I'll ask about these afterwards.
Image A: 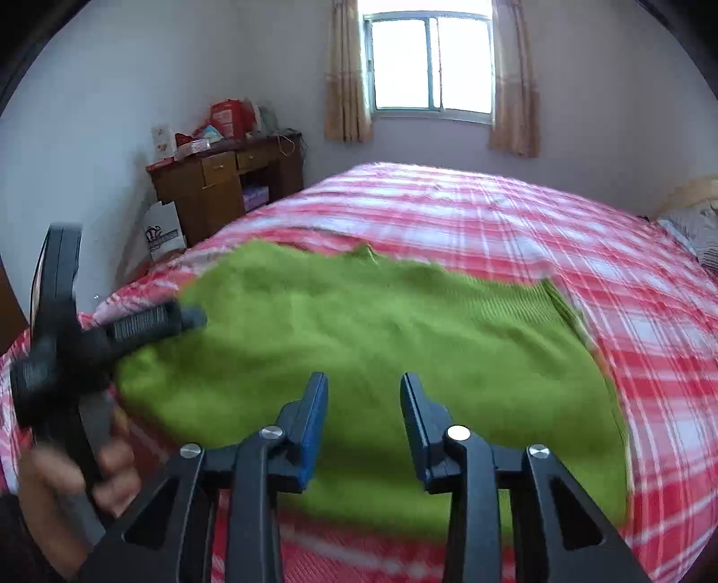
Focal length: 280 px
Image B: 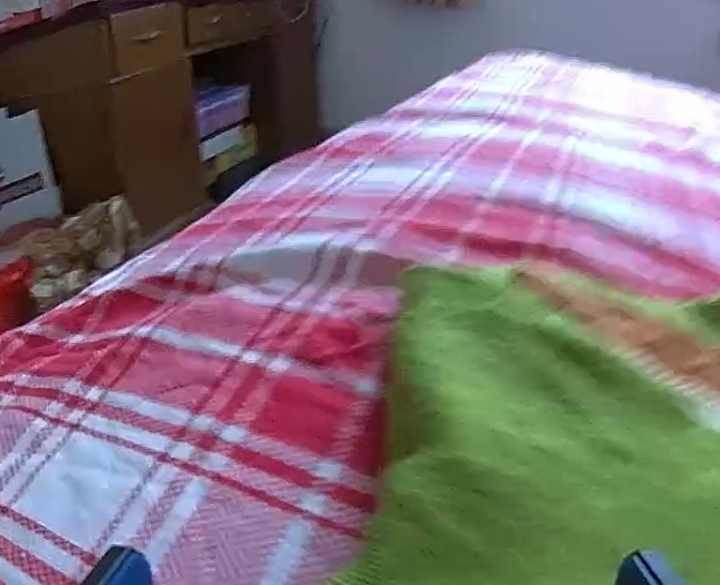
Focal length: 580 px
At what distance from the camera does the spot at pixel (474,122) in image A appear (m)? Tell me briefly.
1.549 meters, roughly.

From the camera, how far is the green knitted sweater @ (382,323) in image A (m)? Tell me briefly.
The depth is 0.231 meters.

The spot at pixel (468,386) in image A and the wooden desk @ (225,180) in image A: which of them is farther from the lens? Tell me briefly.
I think the wooden desk @ (225,180) in image A.

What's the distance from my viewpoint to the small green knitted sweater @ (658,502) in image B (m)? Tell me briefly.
0.152 meters.

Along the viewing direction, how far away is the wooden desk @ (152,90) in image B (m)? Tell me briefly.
1.407 meters or so.

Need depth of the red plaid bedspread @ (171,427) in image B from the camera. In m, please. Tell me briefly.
Somewhere near 0.198 meters.

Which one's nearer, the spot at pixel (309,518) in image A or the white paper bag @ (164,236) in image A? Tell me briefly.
The spot at pixel (309,518) in image A is closer to the camera.

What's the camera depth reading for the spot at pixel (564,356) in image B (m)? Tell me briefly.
Close to 0.200 meters.

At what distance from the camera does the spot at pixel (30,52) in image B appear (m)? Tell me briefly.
1.298 meters.

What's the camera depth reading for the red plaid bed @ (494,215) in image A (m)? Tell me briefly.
About 0.517 meters.

